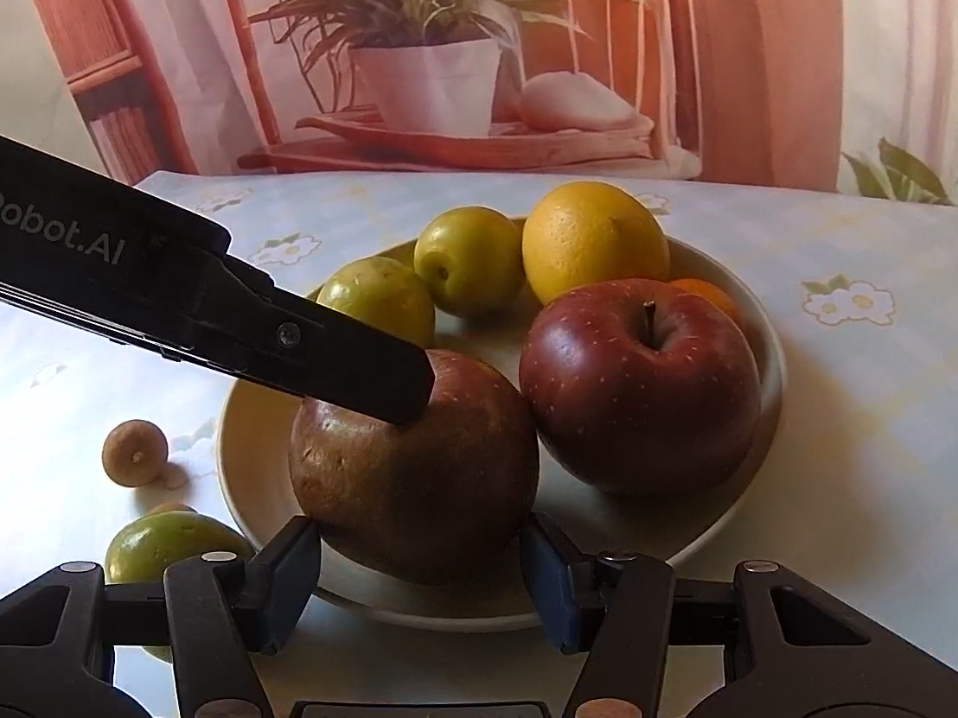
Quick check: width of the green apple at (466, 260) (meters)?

My estimate is 0.043 meters.

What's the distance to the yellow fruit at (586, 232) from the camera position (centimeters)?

Approximately 21.6 centimeters.

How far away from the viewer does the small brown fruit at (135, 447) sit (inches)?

The small brown fruit at (135, 447) sits about 9.2 inches away.

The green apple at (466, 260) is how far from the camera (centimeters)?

The green apple at (466, 260) sits about 24.7 centimeters away.

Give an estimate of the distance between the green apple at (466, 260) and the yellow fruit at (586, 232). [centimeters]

Around 5.1 centimeters.

